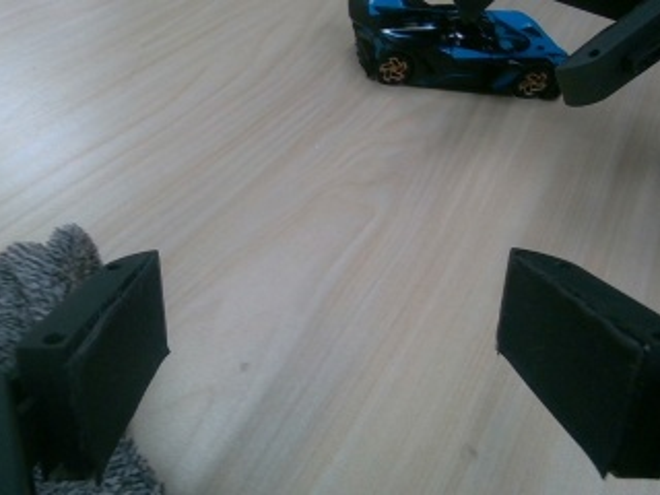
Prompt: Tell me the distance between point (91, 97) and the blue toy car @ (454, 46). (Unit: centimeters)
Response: Approximately 22.1 centimeters

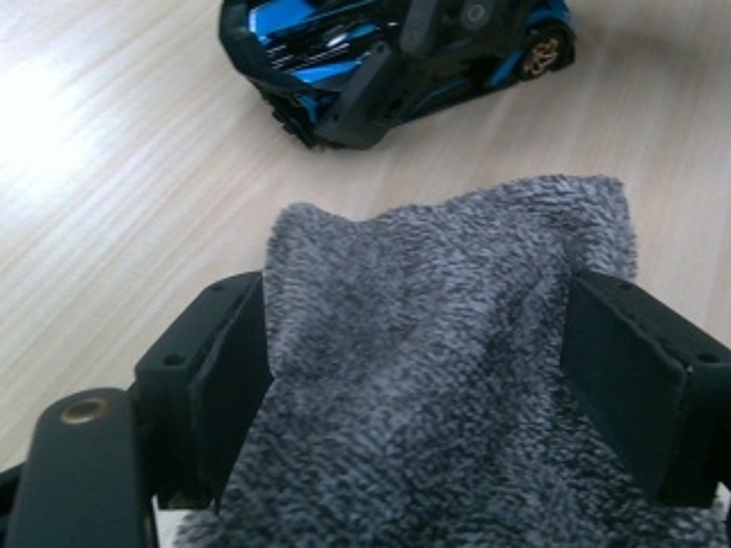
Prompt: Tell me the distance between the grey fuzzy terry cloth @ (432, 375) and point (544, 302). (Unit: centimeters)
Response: Approximately 4.4 centimeters

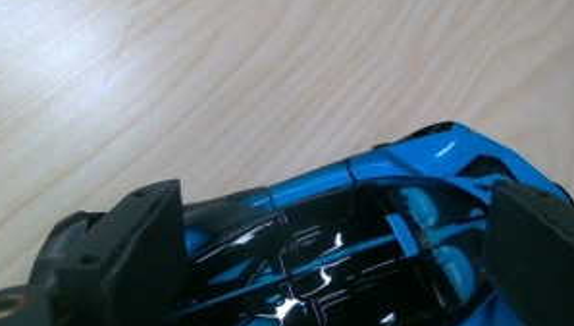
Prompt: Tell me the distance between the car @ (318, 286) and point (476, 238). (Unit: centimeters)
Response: Approximately 3.8 centimeters

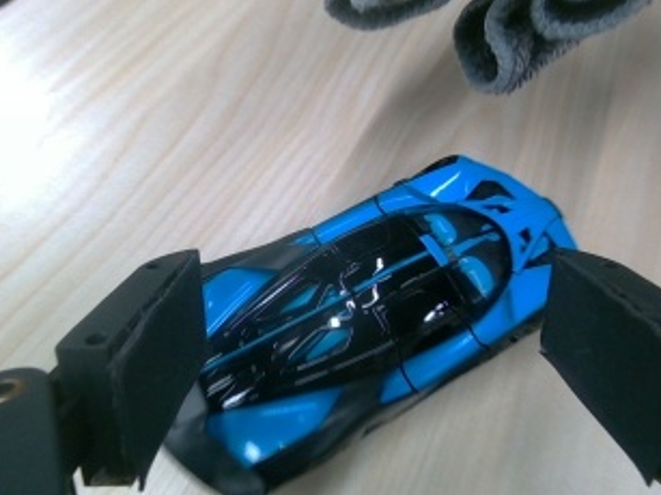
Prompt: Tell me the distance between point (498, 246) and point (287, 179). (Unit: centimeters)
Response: Approximately 9.0 centimeters

